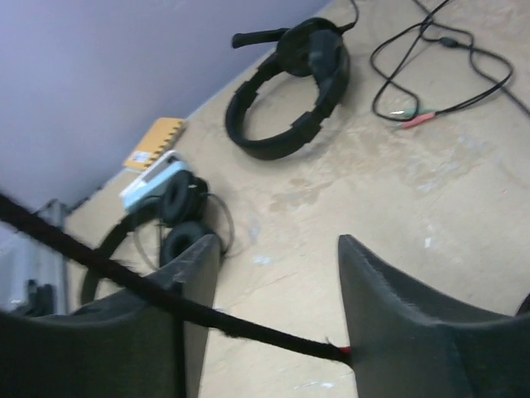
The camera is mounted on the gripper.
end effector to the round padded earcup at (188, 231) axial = 0.135 metres
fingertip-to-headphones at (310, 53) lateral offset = Right 0.034 metres
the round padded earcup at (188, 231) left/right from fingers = Left 0.098 metres
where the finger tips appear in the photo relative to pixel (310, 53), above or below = Below
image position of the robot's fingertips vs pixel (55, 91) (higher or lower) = Lower
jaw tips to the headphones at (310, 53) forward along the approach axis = 0.304 metres
